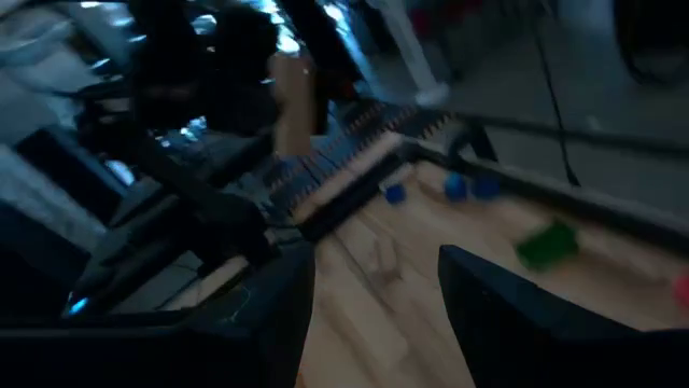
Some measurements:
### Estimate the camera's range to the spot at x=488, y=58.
~3.0 meters

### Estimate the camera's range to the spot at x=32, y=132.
~4.1 meters

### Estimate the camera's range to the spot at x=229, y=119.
~0.3 meters

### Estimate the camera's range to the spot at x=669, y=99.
~1.6 meters

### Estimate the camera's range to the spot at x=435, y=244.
~0.5 meters

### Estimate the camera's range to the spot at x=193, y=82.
~0.3 meters

